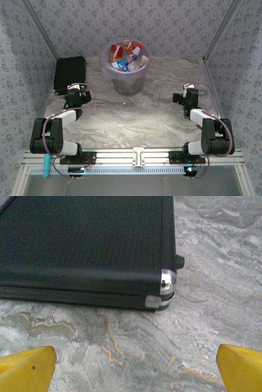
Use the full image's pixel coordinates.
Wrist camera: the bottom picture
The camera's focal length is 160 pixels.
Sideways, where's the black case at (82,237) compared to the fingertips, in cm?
For the black case at (82,237): 5.2 cm left.
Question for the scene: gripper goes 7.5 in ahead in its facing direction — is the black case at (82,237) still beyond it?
No.
